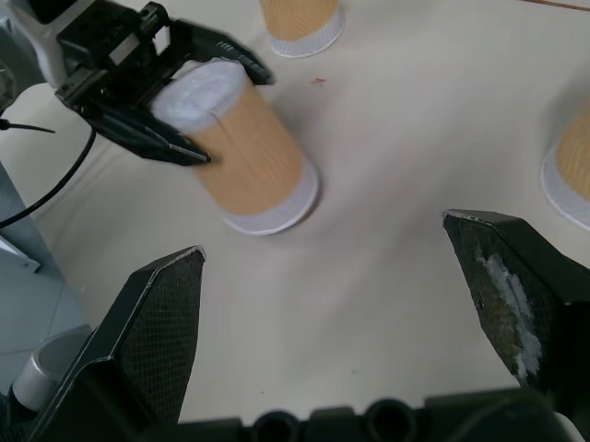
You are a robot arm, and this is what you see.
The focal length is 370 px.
<question>Camera distance of the spot at pixel [70, 188]? No need to be exact.</question>
<answer>About 0.31 m.</answer>
<question>the depth at the spot at pixel [356, 375]? No need to be exact.</question>
<answer>About 0.18 m.</answer>
<question>How much farther off is the spot at pixel [30, 190] than the spot at pixel [289, 153]? No need to be exact.</question>
<answer>About 0.10 m.</answer>
<question>Distance of the spot at pixel [500, 259] from the lens? No need to be exact.</question>
<answer>About 0.07 m.</answer>
<question>distance the spot at pixel [347, 16] and the spot at pixel [316, 281]
No need to be exact.</question>
<answer>About 0.25 m.</answer>
<question>If I'm looking through this camera, how far away is the spot at pixel [347, 16]? No need to be exact.</question>
<answer>About 0.33 m.</answer>
<question>Can you estimate how far the spot at pixel [30, 190] is from the spot at pixel [289, 153]? No need to be exact.</question>
<answer>About 0.25 m.</answer>
<question>Give me the direct distance from the spot at pixel [70, 188] to the spot at pixel [356, 375]. No need to be exact.</question>
<answer>About 0.28 m.</answer>
